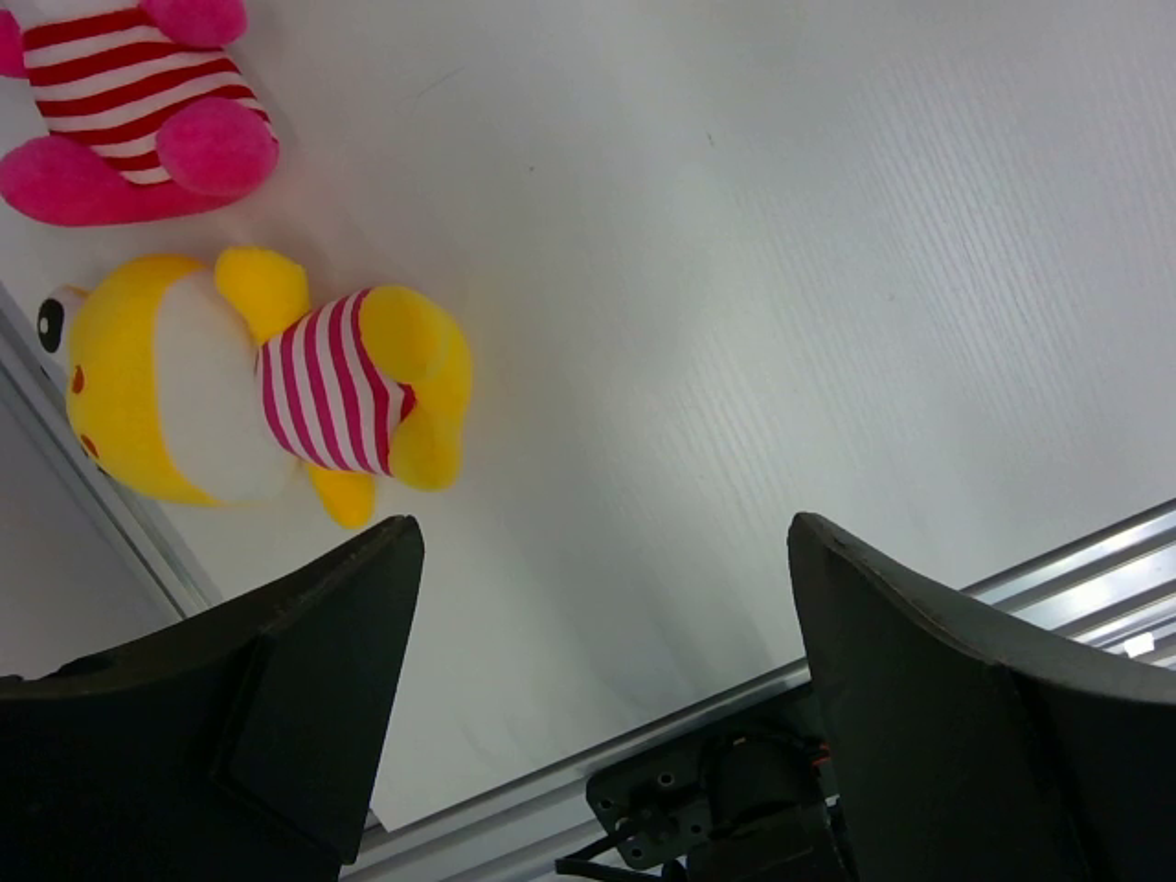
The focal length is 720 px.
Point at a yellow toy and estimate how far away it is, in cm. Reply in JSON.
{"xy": [210, 384], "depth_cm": 30.1}
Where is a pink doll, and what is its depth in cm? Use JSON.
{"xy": [160, 129], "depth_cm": 27.1}
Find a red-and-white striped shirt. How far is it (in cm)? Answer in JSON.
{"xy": [107, 78], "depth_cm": 27.6}
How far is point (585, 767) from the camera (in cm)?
42.9
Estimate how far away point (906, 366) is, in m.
0.363
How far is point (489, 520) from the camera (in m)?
0.391
